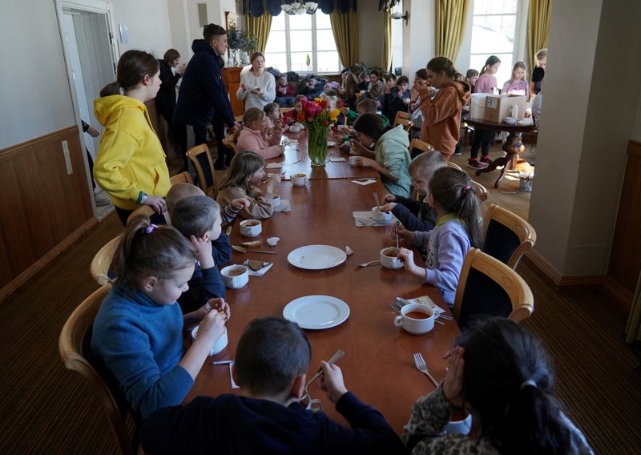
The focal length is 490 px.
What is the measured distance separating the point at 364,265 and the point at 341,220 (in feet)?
1.78

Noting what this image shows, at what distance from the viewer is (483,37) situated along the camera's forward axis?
8.68m

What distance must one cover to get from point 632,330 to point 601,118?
120 cm

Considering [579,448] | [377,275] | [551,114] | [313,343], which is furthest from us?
[551,114]

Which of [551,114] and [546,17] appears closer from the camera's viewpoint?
[551,114]

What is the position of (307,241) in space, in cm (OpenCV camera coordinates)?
(-6, 6, 210)

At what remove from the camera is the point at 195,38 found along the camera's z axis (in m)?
7.74

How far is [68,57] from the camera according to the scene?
162 inches

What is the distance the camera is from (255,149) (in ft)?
12.7

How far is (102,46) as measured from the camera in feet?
17.1

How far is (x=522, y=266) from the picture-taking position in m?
3.50

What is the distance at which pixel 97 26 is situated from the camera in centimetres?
513

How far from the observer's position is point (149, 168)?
2.49 metres

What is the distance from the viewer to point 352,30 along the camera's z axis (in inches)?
481

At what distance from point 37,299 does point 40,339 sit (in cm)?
54

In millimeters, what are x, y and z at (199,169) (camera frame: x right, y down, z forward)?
(-871, -420, 3568)

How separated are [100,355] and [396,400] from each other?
0.74 meters

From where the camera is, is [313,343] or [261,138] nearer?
[313,343]

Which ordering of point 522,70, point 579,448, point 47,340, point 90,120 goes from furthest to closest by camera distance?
point 522,70, point 90,120, point 47,340, point 579,448

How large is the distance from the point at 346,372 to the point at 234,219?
1.36 meters

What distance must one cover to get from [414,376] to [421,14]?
24.6ft

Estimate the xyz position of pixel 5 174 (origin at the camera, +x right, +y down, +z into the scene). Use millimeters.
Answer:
(-2059, -348, 3227)

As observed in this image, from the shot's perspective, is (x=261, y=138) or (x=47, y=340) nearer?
(x=47, y=340)
